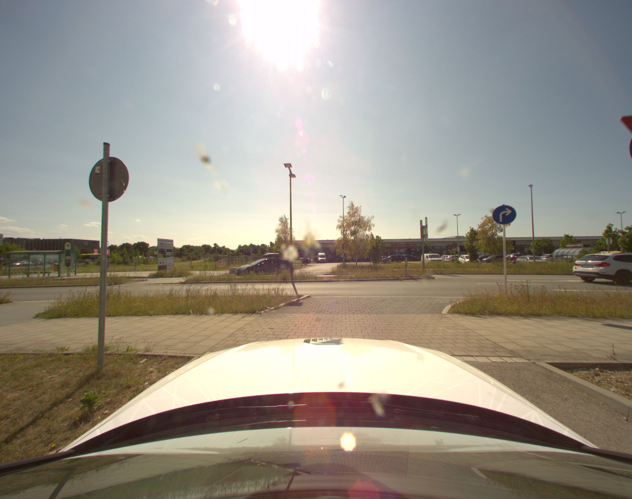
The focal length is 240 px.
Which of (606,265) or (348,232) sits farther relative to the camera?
(348,232)

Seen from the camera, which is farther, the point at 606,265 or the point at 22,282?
the point at 22,282

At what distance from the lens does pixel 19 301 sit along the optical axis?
10.4 metres

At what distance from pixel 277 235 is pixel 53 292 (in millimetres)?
20748

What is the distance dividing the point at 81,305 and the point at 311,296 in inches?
280

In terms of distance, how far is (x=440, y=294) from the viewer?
930cm

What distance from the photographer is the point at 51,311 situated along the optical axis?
737 cm

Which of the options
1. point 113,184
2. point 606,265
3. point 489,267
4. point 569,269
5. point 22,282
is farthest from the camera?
point 489,267

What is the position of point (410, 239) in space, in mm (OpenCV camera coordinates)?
(27523, -2802, 69204)

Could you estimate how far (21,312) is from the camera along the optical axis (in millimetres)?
7848

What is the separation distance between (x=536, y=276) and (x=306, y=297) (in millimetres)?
16413

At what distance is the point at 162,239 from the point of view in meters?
22.7

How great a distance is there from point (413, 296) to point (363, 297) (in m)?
1.85

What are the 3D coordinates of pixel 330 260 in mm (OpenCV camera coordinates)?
(4373, 3061, 68116)

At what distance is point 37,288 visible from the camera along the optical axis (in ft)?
47.6

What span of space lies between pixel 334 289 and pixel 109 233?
880 cm

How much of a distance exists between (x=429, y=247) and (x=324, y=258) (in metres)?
29.9

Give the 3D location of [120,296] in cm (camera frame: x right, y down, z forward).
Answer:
(-703, 166, 876)

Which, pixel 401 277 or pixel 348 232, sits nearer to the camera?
pixel 401 277

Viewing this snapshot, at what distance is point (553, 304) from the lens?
6.44 m

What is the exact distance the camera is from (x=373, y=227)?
29.1 m

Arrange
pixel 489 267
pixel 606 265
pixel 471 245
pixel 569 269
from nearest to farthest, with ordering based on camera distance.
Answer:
pixel 606 265 < pixel 569 269 < pixel 489 267 < pixel 471 245

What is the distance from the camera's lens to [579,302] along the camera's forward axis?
21.0 feet
